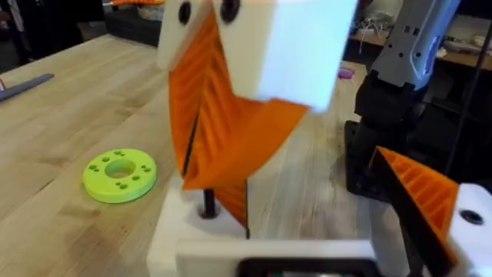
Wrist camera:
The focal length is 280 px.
Operator: What width must the gripper clear to close on the yellow-green disc (inches)?
Robot: 3.5 in.
Operator: depth from camera for the yellow-green disc
I need it in inches.
Robot: 15.2 in.
